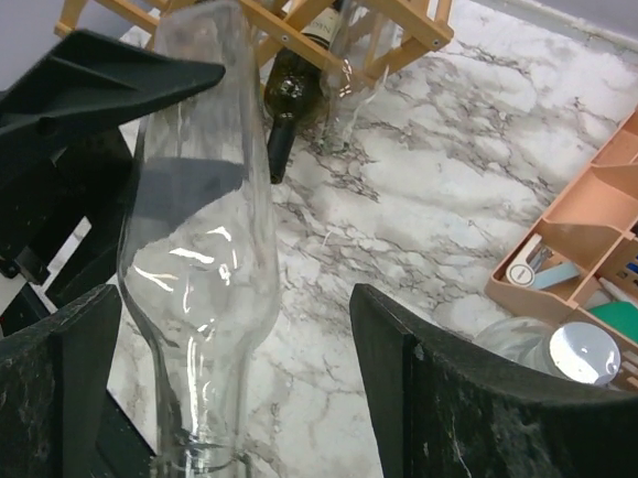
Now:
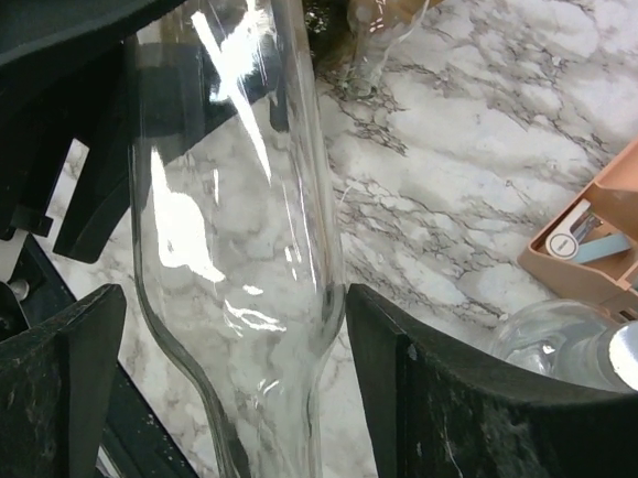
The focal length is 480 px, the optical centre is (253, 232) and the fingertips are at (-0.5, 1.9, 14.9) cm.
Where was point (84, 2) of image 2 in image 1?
[116, 92]
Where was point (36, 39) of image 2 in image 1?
[83, 105]
